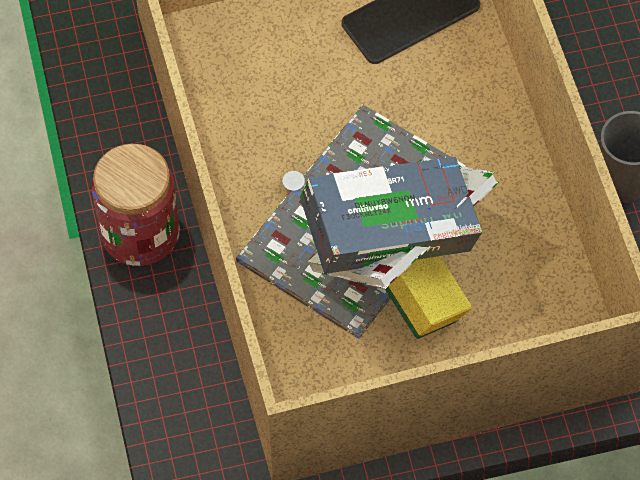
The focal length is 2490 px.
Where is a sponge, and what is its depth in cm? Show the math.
Position in the image: (428, 296)
Endpoints: (409, 267), (446, 326)
Span in pixels = √((446 − 409)² + (326 − 267)²) = 70 px
Real span ≈ 7.3 cm
Distance = focal length × real span / span in pixels = 2490 × 7.3 / 70 = 259.7 cm
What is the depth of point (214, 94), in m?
2.76
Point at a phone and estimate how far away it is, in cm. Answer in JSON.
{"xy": [401, 24], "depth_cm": 279.6}
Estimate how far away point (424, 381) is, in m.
2.42
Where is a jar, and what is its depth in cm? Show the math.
Position in the image: (135, 204)
Endpoints: (96, 210), (175, 199)
Span in pixels = √((175 − 96)² + (210 − 199)²) = 80 px
Real span ≈ 8.2 cm
Distance = focal length × real span / span in pixels = 2490 × 8.2 / 80 = 255.2 cm
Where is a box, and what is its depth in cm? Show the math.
Position in the image: (389, 213)
Endpoints: (309, 226), (471, 201)
Span in pixels = √((471 − 309)² + (226 − 201)²) = 164 px
Real span ≈ 17.0 cm
Distance = focal length × real span / span in pixels = 2490 × 17.0 / 164 = 258.1 cm
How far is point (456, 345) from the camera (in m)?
2.61
